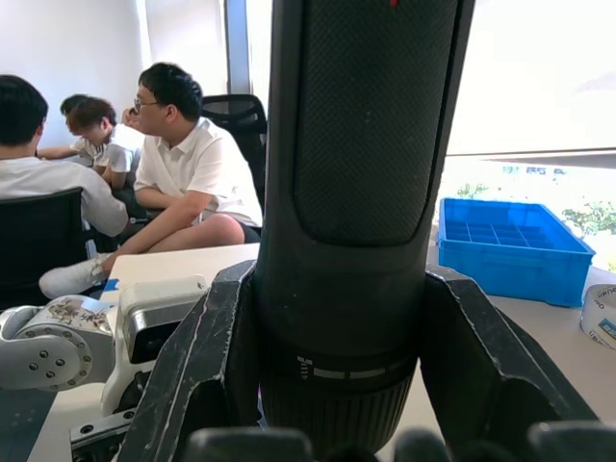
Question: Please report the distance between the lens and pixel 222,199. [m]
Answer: about 1.30 metres

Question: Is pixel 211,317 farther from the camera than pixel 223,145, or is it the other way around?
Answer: pixel 223,145

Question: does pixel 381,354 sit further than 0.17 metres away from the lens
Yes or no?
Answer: no

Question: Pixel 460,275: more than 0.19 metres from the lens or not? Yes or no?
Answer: no

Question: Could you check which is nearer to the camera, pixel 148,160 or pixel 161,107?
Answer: pixel 161,107

